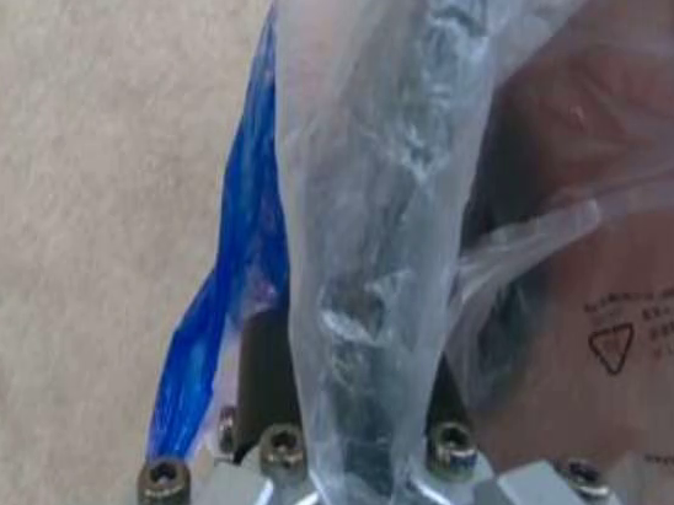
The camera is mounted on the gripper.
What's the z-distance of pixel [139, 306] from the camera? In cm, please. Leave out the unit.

42.9

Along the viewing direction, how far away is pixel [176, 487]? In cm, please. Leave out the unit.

8.8

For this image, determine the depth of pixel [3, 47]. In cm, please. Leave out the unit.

40.8

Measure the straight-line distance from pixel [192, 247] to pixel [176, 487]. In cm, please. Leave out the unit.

36.1

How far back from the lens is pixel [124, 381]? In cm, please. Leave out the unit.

42.7

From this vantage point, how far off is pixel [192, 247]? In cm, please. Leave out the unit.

43.8

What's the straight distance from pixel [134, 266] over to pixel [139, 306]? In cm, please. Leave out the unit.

2.3

